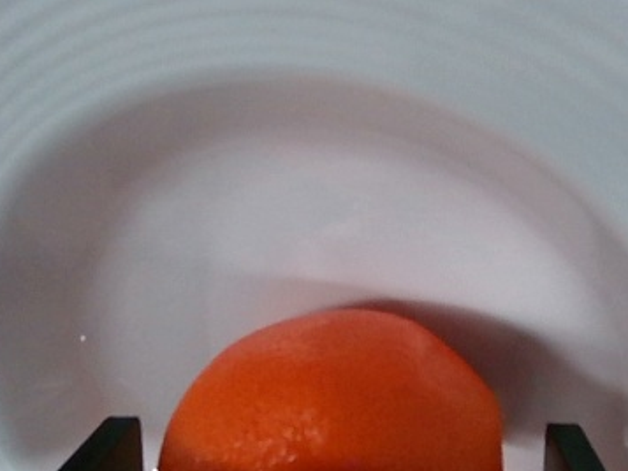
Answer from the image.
Q1. Camera-to-orange seen at (329, 459) range? Give it in cm. Reply in plain English.
A1. The orange seen at (329, 459) is at a depth of 11.7 centimetres.

Q2. If I'm looking through this camera, how far away is the pale plate seen at (349, 4)? Give it in cm. Reply in plain English.
A2. In camera coordinates, the pale plate seen at (349, 4) has a depth of 10.2 centimetres.

Q3. What is the distance between the camera and the spot at pixel (131, 188)? Give it in cm. Reply in plain English.
A3. The camera is separated from the spot at pixel (131, 188) by 14.7 centimetres.

